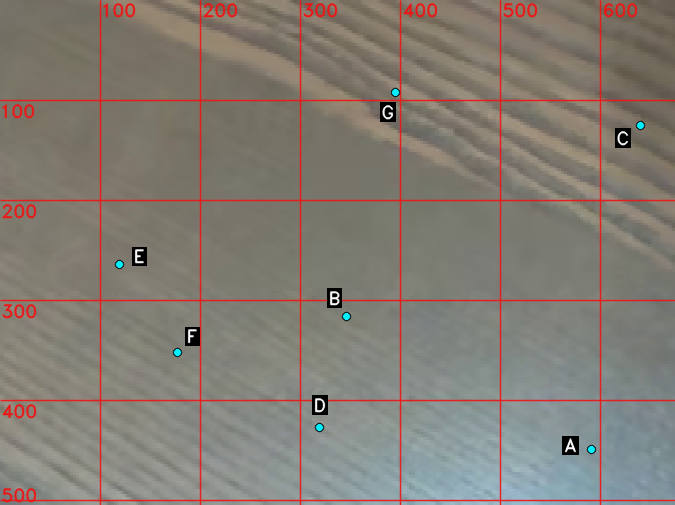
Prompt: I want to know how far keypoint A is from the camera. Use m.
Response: Keypoint A sits about 0.326 m away.

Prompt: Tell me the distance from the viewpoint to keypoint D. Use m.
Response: About 0.356 m from the camera.

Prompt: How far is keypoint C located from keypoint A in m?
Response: That's roughly 0.113 m.

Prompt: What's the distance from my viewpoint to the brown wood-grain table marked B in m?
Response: Estimated at 0.358 m.

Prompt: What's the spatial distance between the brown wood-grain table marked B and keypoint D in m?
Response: Around 0.041 m.

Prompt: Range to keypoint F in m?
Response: It's 0.376 m away.

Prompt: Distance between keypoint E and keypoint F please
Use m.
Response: Estimated: 0.042 m.

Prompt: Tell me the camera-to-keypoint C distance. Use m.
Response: 0.335 m.

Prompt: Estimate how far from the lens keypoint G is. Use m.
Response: About 0.363 m from the camera.

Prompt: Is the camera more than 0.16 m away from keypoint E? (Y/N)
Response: Y

